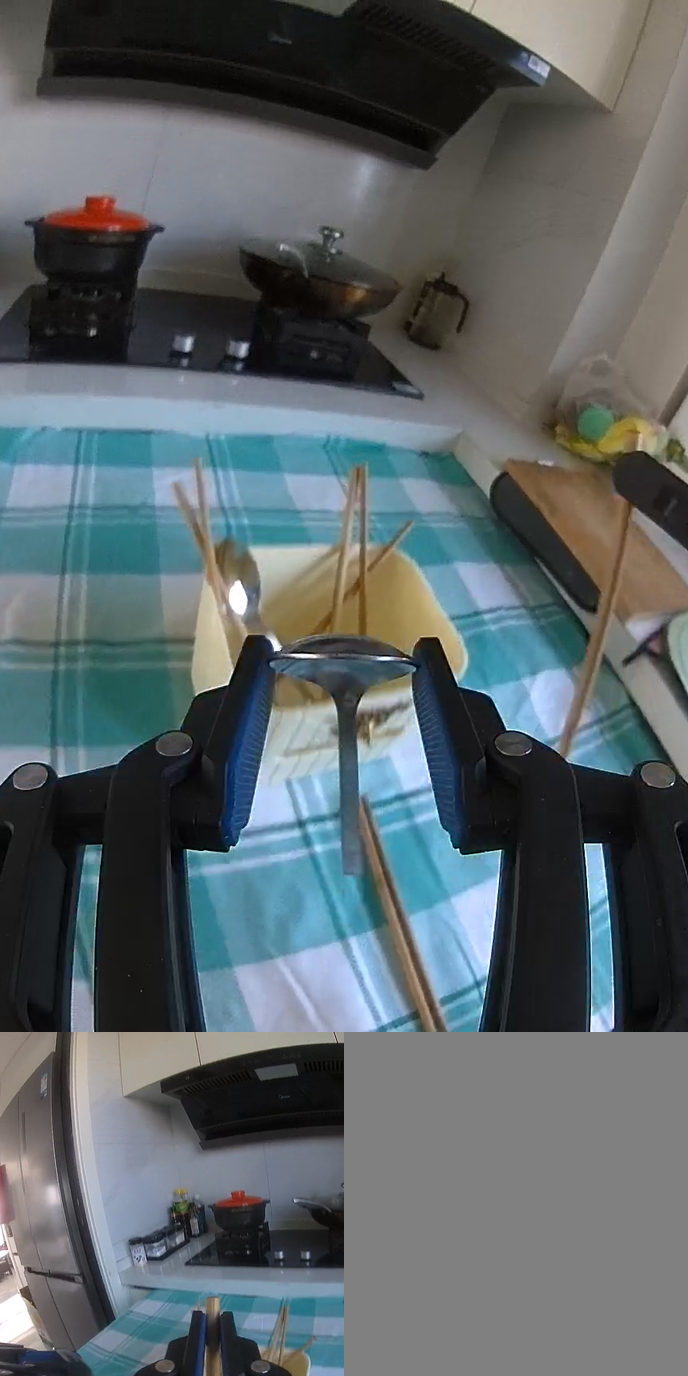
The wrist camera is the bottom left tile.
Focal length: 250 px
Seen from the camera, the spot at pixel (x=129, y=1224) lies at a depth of 100.7 centimetres.
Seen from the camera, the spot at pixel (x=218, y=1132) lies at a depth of 112.7 centimetres.
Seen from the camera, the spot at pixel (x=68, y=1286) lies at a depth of 107.4 centimetres.
